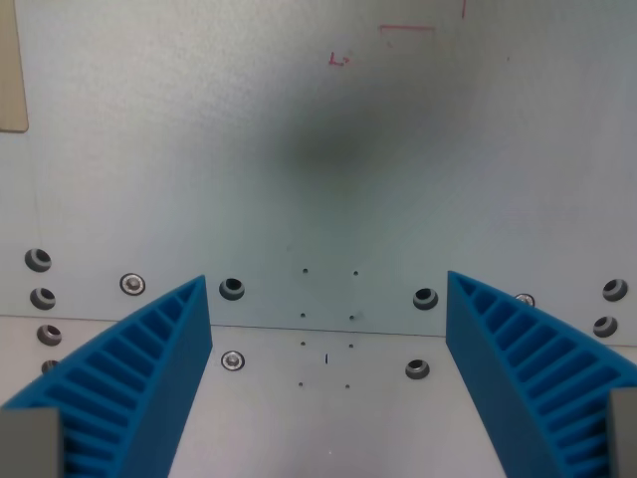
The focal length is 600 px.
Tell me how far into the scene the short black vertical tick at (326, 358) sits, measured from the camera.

Close to 58.4 centimeters.

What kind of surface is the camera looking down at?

It is a smooth, pale grey surface with round holes and a few small marks.

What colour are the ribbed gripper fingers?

Blue

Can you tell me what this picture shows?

Two ribbed gripper fingers reach in over a mostly bare, pale surface with round holes, small dots and a few reddish marks, and part of a tan object shows at the upper left edge.

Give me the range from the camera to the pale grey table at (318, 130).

It's 48.0 centimeters away.

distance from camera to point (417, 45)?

I'd say 45.1 centimeters.

